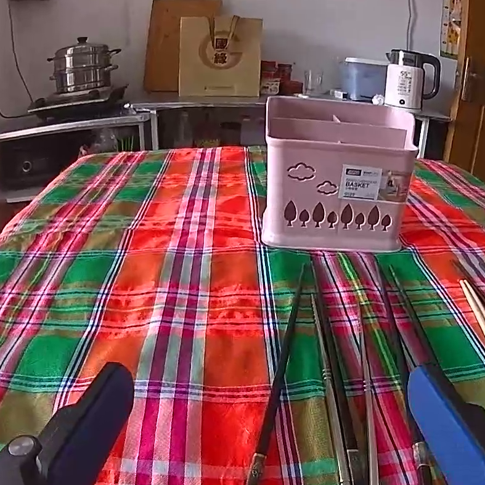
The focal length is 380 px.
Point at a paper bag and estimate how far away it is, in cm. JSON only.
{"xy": [220, 48], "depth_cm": 124.2}
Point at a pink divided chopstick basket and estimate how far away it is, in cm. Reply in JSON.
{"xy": [339, 162], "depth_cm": 33.7}
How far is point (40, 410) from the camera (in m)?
0.189
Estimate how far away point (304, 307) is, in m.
0.297
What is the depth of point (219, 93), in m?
1.333
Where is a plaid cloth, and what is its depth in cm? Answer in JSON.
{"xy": [138, 262], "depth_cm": 33.7}
